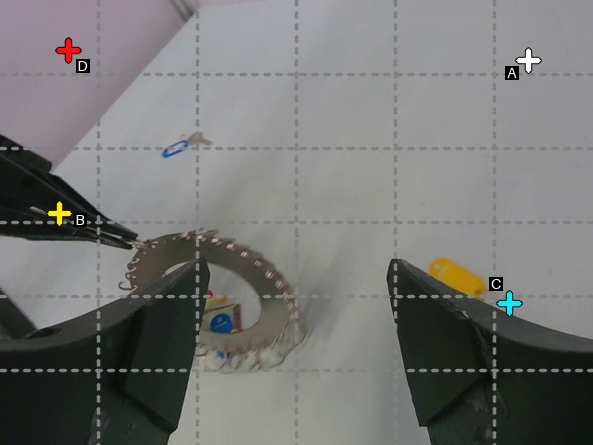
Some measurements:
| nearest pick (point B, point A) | point B |
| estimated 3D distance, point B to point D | 63.5 cm |
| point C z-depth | 27.9 cm |
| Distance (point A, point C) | 27.9 cm |
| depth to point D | 69.4 cm |
